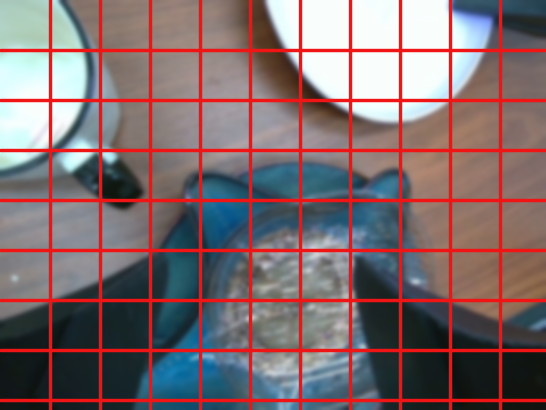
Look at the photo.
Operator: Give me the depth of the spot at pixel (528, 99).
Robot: Around 31.3 cm.
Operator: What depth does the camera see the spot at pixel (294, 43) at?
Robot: Around 23.7 cm.
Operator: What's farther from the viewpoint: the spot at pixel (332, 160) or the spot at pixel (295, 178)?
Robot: The spot at pixel (332, 160).
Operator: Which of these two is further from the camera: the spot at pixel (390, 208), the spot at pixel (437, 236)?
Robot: The spot at pixel (437, 236).
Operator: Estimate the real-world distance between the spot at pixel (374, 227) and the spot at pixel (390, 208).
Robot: Around 1.7 cm.
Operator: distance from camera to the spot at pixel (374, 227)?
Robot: Around 21.4 cm.
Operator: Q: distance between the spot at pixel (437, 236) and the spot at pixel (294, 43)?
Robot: Around 20.0 cm.
